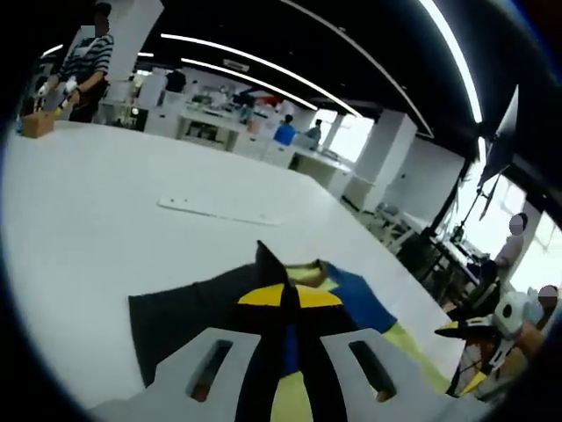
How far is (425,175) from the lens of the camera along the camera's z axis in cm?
374.6

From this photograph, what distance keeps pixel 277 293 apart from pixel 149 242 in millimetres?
260

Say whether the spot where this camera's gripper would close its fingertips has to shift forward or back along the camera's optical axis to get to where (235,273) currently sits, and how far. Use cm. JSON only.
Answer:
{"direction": "forward", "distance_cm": 14.4}

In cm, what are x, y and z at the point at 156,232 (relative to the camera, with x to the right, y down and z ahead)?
(-22.9, 4.4, 26.2)

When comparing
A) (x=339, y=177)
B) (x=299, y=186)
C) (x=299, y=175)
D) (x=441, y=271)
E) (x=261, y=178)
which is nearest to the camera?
(x=261, y=178)

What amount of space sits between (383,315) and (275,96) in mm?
6895

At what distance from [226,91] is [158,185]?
19.731 feet

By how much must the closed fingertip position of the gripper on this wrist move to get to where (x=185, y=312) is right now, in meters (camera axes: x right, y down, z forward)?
(-0.123, 0.078, 0.050)

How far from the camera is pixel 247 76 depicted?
5.011 metres

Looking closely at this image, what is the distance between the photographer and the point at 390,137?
3.617 metres

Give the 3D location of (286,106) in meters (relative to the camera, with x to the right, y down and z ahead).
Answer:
(-0.075, -3.366, 5.648)

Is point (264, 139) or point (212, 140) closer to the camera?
point (264, 139)

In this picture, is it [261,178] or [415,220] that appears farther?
[415,220]

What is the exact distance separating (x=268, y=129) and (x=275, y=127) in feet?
0.355

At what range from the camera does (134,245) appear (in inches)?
8.35

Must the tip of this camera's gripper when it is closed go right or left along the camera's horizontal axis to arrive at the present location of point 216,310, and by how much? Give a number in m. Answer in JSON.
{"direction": "left", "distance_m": 0.089}

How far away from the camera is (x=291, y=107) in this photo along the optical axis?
18.814 ft

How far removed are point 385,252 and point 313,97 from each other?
6649 millimetres

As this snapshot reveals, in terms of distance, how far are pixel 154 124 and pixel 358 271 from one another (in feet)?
7.544

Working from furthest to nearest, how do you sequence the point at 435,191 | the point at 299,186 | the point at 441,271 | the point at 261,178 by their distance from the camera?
1. the point at 435,191
2. the point at 441,271
3. the point at 299,186
4. the point at 261,178

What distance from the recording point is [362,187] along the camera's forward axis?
3877mm

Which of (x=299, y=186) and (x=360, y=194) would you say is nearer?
(x=299, y=186)

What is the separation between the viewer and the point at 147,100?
4.606 feet

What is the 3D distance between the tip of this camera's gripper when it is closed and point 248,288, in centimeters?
15.7

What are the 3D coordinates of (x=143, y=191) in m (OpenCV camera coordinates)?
(-0.334, -0.036, 0.331)

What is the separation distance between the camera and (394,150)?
366.7 centimetres

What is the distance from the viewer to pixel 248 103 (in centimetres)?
526.6
